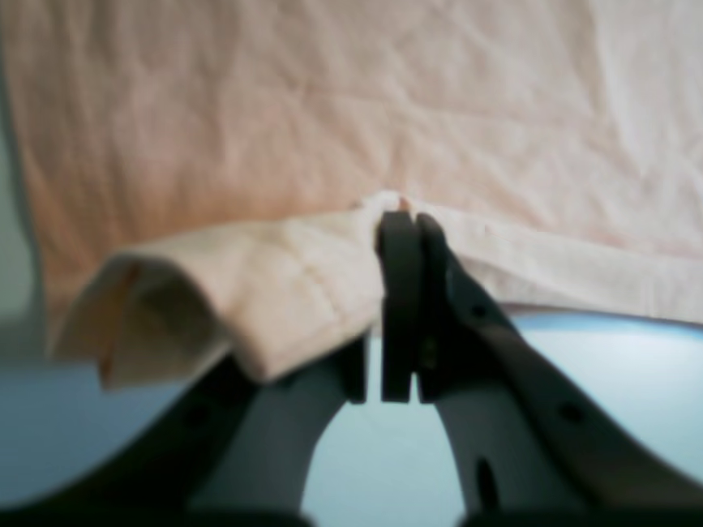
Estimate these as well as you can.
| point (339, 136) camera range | 17.2 centimetres |
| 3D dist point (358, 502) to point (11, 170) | 15.7 centimetres |
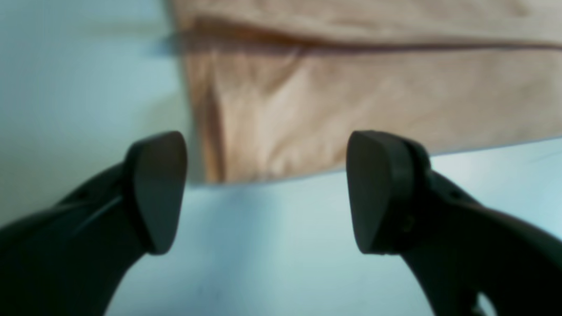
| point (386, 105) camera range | 18.7 centimetres |
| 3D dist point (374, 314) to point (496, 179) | 11.7 centimetres |
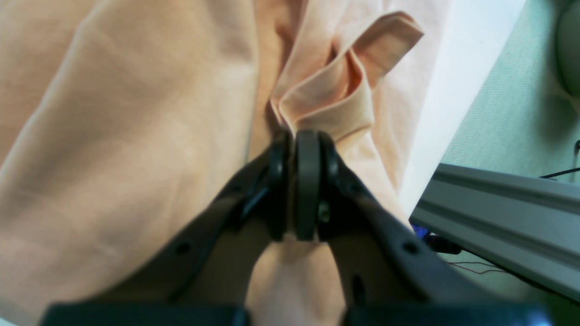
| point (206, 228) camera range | 6.9 centimetres |
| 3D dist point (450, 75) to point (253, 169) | 13.0 centimetres |
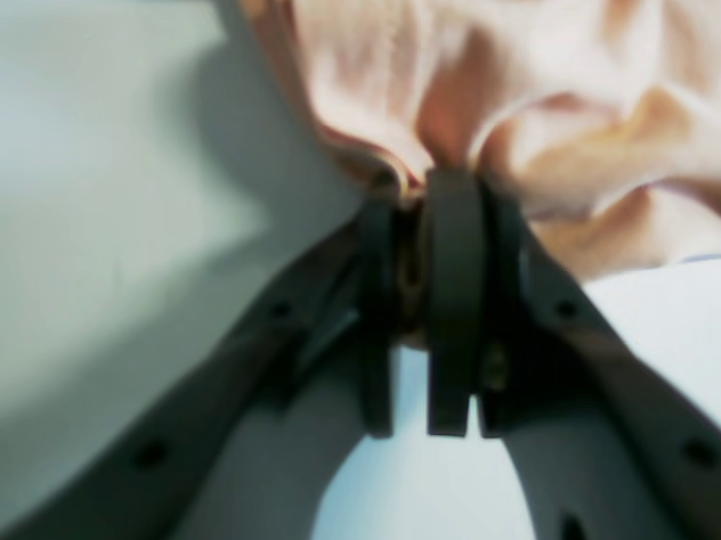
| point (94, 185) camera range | 12.1 centimetres |
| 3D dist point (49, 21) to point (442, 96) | 7.4 centimetres |
